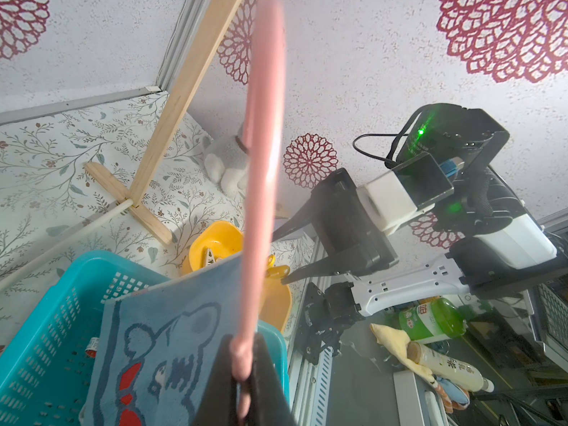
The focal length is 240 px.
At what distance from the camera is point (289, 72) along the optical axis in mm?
682

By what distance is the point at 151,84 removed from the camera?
0.725 meters

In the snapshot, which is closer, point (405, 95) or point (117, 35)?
point (117, 35)

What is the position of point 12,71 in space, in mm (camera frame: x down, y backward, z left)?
(-239, -359, 487)

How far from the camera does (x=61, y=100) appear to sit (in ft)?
1.537

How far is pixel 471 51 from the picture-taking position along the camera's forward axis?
1.964 feet

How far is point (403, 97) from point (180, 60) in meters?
0.647

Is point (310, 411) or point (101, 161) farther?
point (310, 411)

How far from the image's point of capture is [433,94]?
2.124 ft

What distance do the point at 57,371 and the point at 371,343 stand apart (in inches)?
30.23

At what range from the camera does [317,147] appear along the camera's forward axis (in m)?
0.769

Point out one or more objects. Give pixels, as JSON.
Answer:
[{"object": "pink wire hanger", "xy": [261, 183]}]

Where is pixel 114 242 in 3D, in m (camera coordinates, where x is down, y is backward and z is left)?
(0.049, -0.393, 0.305)

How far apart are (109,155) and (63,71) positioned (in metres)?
0.190

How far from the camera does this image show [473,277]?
0.466 m

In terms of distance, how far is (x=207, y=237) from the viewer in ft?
1.645

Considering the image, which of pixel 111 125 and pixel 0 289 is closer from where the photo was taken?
pixel 0 289

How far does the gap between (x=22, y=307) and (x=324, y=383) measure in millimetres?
578
